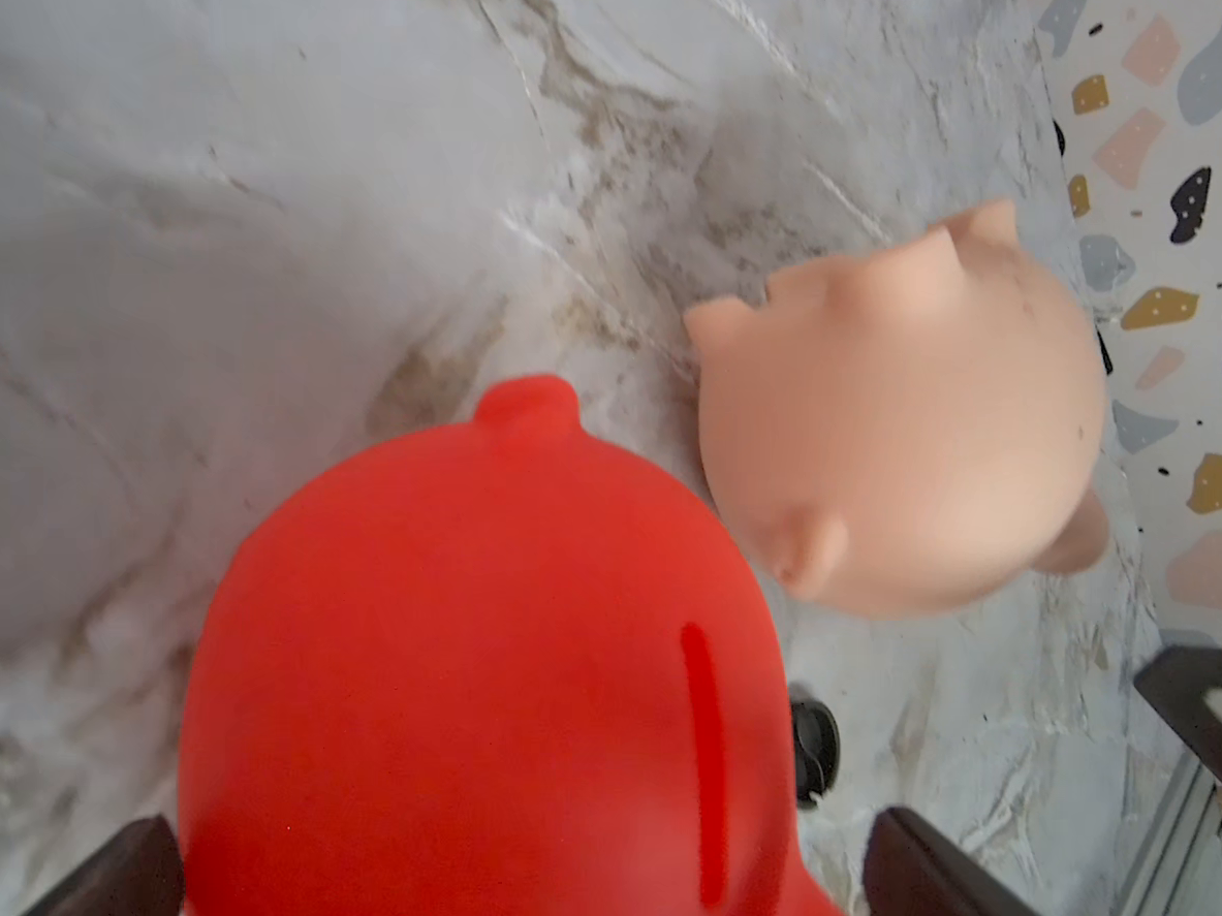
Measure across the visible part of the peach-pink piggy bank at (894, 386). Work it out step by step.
True span ≈ 9.3 cm
Opposite edges: (852, 256), (965, 603)
Span in the image = √((965 − 852)² + (603 − 256)²) = 365 px
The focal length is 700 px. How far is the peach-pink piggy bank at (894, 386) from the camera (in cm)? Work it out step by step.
Distance from the camera = focal length × true span ÷ span in the image = 700 × 9.3 ÷ 365 = 17.8 cm
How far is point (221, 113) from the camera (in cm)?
16.0
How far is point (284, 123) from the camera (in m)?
0.168
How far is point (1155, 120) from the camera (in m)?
0.457
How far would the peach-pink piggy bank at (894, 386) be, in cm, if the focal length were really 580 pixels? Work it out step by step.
Distance from the camera = focal length × true span ÷ span in the image = 580 × 9.3 ÷ 365 = 14.8 cm
